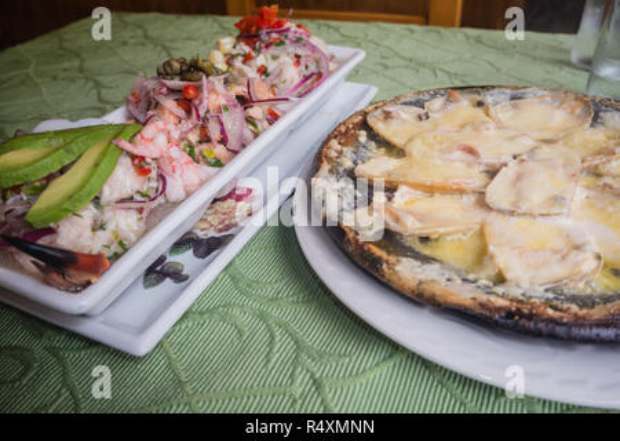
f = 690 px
How far away from the viewer does the avocado slice seen at column 79, row 181 sit?
36 cm

